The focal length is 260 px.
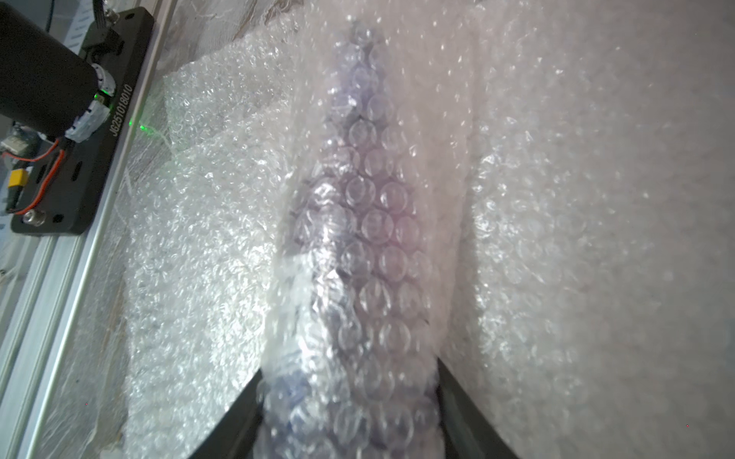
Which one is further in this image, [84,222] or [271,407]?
[84,222]

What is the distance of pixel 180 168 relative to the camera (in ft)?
0.582

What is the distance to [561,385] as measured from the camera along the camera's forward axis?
0.320ft

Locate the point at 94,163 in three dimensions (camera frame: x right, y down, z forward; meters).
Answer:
(-0.186, -0.042, 0.185)

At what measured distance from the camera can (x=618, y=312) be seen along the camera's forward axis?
9.9cm

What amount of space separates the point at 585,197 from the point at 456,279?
65mm

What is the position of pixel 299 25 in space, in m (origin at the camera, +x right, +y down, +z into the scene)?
(-0.038, -0.135, 0.185)

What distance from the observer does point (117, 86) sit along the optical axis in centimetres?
20.2

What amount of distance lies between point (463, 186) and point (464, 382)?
80 millimetres

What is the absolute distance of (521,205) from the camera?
0.117 meters

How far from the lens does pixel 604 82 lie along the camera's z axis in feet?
0.401

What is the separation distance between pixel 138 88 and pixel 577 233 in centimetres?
31.0

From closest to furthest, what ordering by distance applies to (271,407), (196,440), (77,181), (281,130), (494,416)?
(271,407), (494,416), (196,440), (281,130), (77,181)

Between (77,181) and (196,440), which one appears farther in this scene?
(77,181)

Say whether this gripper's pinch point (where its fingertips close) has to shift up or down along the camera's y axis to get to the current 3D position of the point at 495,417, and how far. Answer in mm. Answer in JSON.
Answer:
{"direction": "down", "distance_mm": 19}

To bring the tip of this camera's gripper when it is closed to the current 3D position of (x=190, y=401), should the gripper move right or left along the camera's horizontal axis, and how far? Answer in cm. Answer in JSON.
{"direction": "left", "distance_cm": 8.5}

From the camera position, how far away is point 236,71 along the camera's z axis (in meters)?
0.189

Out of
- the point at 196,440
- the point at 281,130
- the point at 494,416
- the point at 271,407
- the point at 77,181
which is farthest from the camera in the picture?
the point at 77,181

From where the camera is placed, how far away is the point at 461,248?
4.65 inches

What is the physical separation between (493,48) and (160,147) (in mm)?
226

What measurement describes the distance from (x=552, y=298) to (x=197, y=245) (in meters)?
0.184

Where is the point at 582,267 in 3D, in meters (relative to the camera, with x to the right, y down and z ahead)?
(0.094, 0.016, 0.105)

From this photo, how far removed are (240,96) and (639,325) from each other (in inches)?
9.34

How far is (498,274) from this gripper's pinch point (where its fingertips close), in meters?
0.072

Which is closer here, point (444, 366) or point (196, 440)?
point (444, 366)

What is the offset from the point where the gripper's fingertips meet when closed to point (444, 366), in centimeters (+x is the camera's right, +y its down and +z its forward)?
(3.0, -0.7, -0.9)

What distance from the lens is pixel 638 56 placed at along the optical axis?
0.122m
